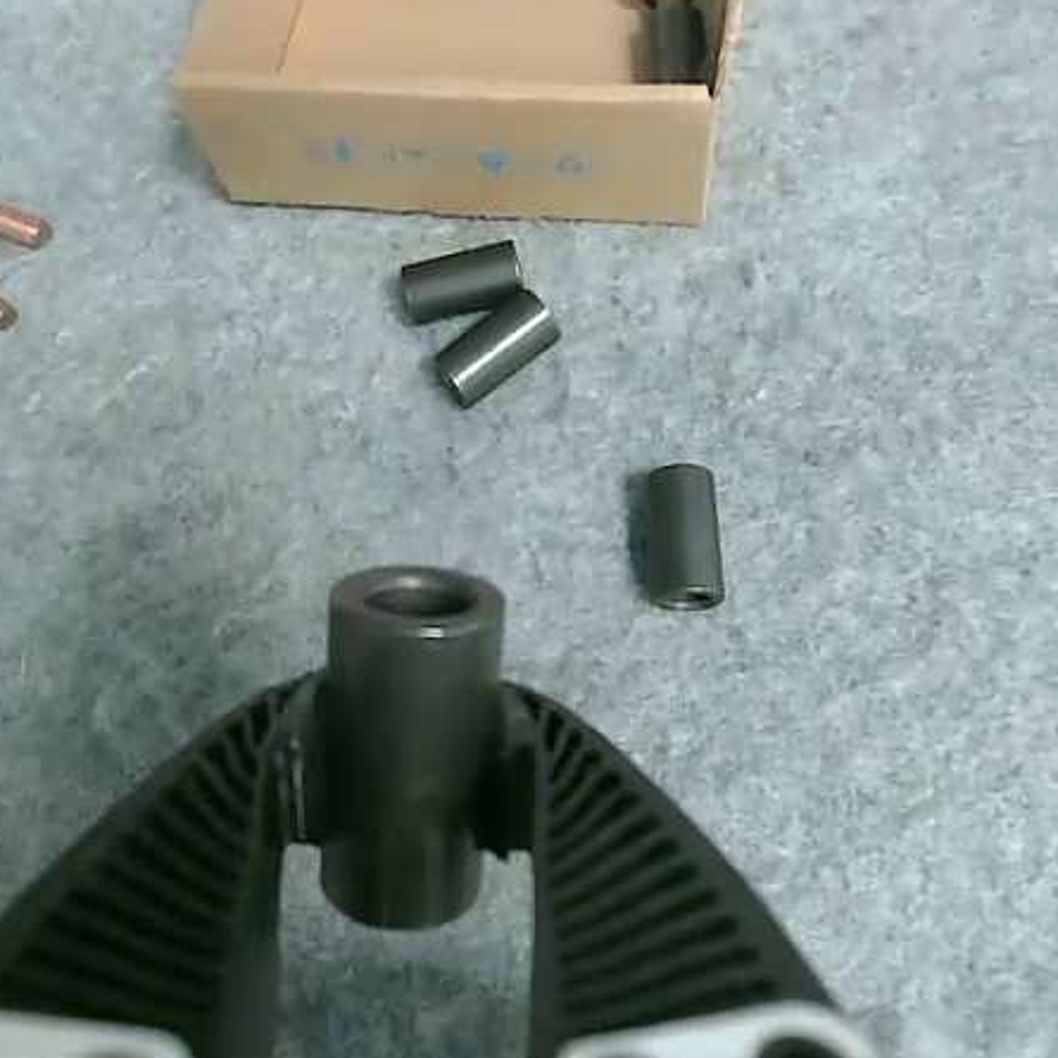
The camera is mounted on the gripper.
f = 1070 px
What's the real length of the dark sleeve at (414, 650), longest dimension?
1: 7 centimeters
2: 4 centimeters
2
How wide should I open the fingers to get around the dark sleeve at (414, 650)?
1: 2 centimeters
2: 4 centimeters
1
